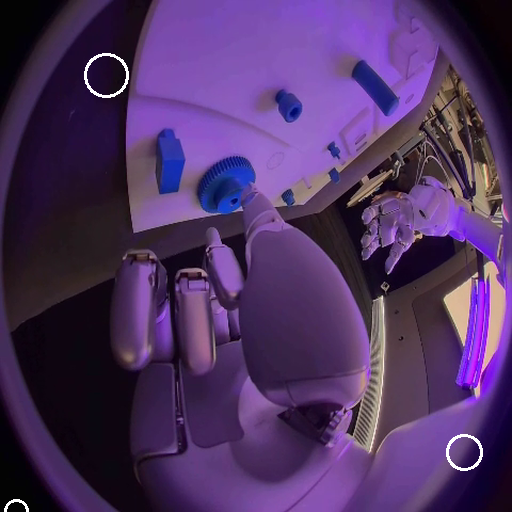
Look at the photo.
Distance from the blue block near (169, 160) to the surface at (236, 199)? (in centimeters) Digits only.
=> 8
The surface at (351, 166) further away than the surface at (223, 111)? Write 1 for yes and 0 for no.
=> 1
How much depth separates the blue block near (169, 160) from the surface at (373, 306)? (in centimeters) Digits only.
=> 200
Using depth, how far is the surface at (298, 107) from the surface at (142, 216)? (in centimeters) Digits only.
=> 14
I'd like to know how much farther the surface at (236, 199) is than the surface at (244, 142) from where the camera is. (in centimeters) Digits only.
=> 3
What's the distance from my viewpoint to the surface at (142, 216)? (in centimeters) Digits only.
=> 11
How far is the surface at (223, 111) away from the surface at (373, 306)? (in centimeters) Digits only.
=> 313
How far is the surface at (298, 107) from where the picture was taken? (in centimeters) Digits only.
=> 6
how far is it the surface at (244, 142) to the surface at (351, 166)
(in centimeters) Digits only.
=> 36
